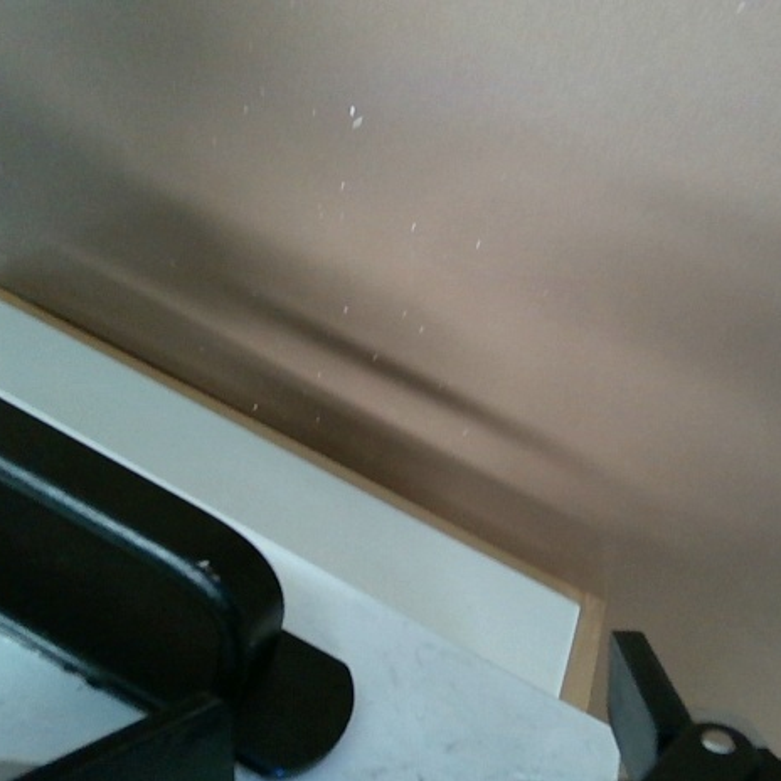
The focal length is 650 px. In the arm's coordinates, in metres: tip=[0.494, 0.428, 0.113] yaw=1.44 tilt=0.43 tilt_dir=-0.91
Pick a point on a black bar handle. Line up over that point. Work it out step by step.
Black bar handle: at (76, 554)
Where the gripper would land: (524, 445)
Error right in the image ~ -0.074 m
Error up in the image ~ 0.031 m (measured parallel to the ground, though from here the point appears below the landing spot)
Image right, in the arm's axes = (cos(yaw), sin(yaw)) = (cos(1.44), sin(1.44)) = (0.130, 0.991)
Image up, in the arm's axes = (-sin(yaw), cos(yaw)) = (-0.991, 0.130)
Move = error right * image right + error up * image up = -0.074 * (0.130, 0.991) + 0.031 * (-0.991, 0.130) = (-0.040, -0.069) m
Goal = tip + move = (0.494, 0.428) + (-0.040, -0.069) = (0.454, 0.359) m
Length of the move = sqrt((-0.040)**2 + (-0.069)**2) = 0.080 m
Lined up already (within 0.02 m)? 0.080 >= 0.02, so no
